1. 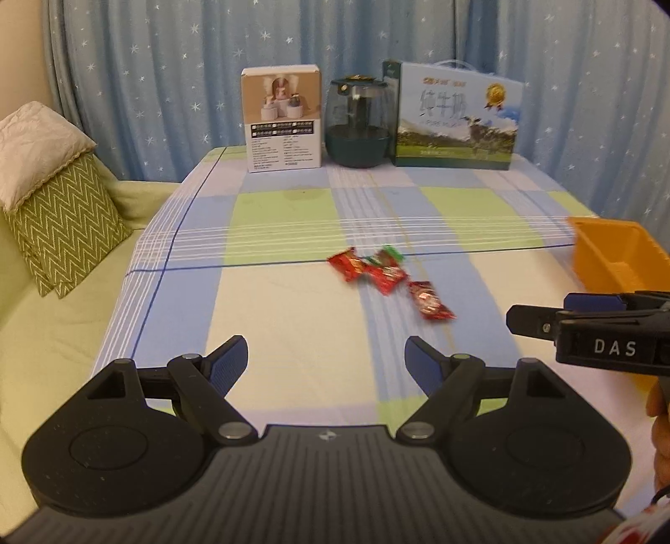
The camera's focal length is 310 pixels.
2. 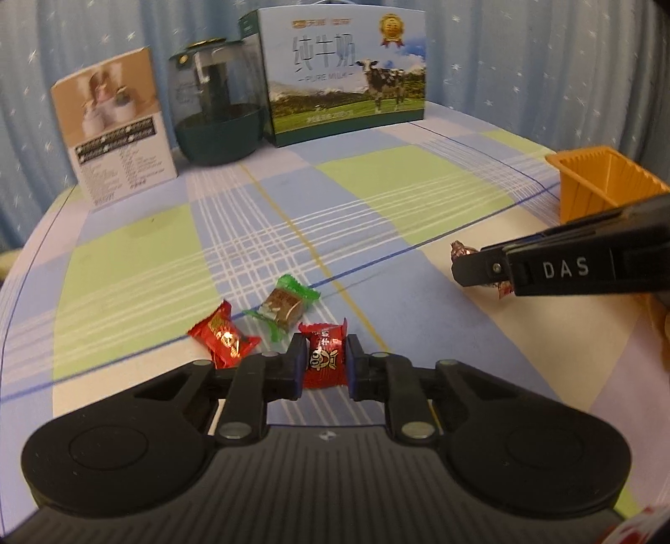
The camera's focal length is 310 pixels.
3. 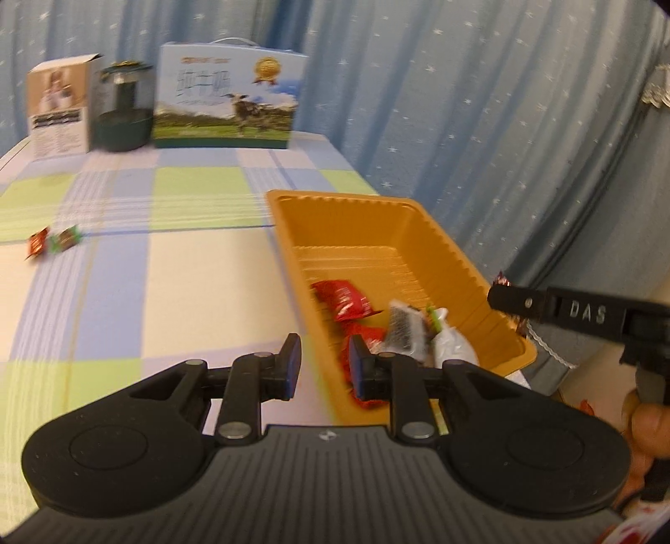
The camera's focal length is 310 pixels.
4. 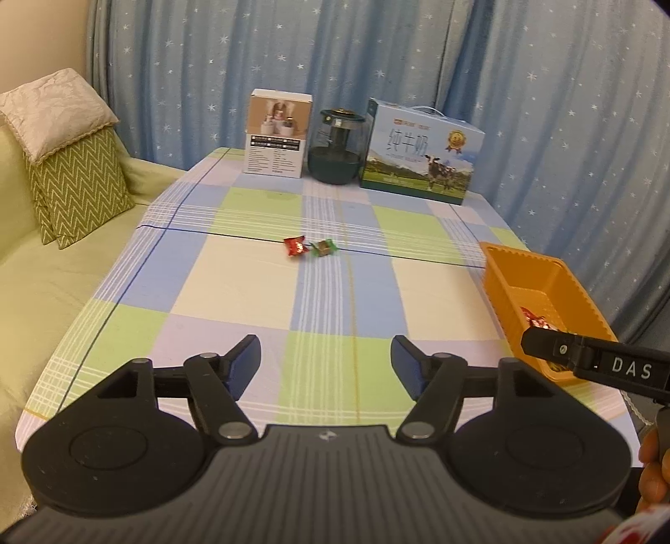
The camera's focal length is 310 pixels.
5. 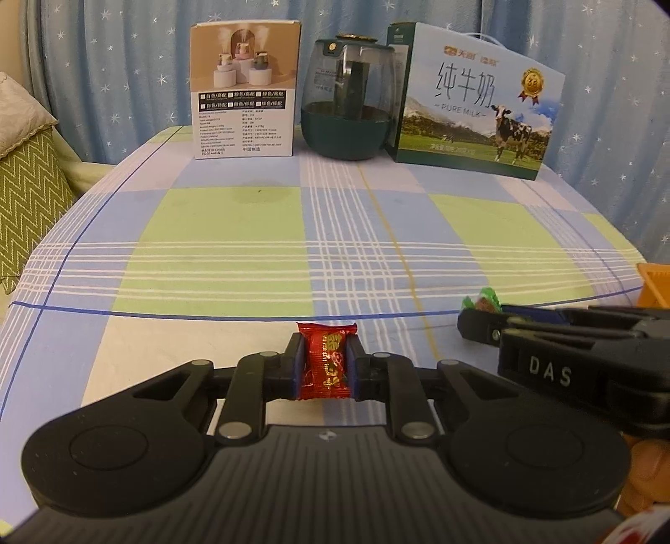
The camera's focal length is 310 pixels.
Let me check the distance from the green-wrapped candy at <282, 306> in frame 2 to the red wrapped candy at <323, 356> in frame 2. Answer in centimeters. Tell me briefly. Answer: Around 5.1 cm.
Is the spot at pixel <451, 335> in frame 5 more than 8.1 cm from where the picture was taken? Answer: Yes
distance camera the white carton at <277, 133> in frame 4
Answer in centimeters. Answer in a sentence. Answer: I'd estimate 63.0 cm.
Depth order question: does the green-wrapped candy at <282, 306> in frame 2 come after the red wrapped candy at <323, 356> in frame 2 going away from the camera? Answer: Yes
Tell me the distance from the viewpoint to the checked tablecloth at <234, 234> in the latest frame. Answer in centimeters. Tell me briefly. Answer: Somewhere near 25.8 cm.
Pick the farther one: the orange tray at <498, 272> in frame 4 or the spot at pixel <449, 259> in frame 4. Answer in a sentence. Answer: My answer is the spot at pixel <449, 259> in frame 4.
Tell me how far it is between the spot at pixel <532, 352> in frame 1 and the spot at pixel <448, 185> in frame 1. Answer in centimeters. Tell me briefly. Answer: About 34.3 cm, straight-line.
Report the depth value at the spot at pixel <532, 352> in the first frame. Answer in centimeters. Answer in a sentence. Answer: I'd say 24.8 cm.
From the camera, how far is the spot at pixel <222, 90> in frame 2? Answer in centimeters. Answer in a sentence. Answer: It's about 34.1 cm away.
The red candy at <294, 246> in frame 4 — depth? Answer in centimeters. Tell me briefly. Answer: Approximately 46.3 cm.
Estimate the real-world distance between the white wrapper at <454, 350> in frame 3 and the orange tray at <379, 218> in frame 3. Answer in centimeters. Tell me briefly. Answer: roughly 20.7 cm
